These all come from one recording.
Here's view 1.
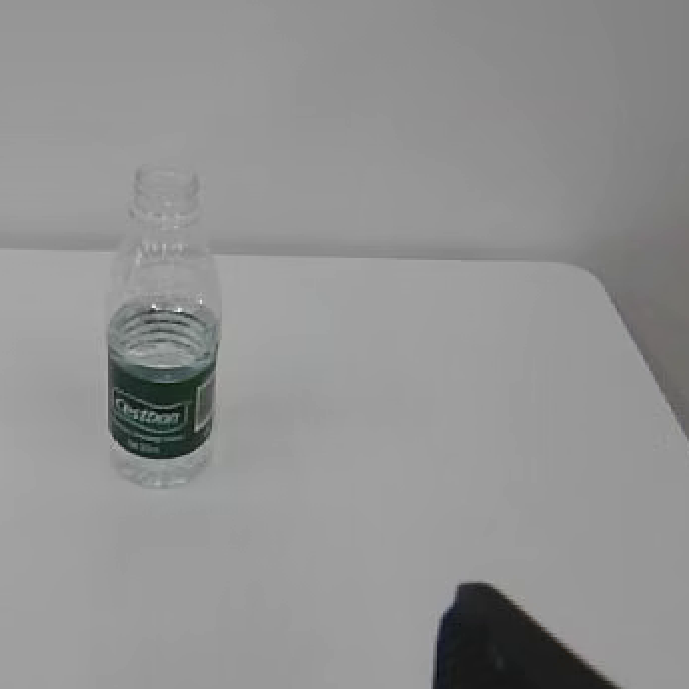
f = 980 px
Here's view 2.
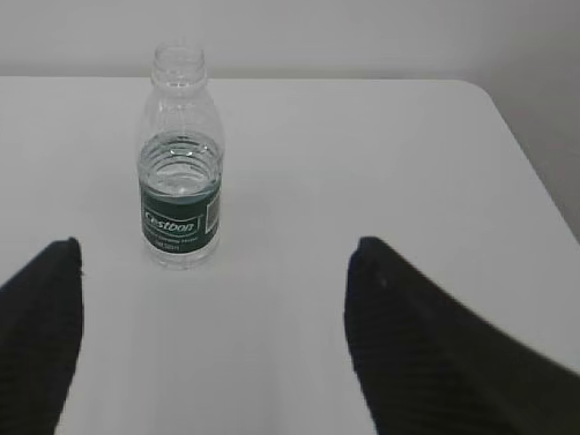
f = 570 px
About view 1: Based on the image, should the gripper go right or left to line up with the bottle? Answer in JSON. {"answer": "left"}
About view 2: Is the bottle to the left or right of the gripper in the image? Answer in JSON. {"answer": "left"}
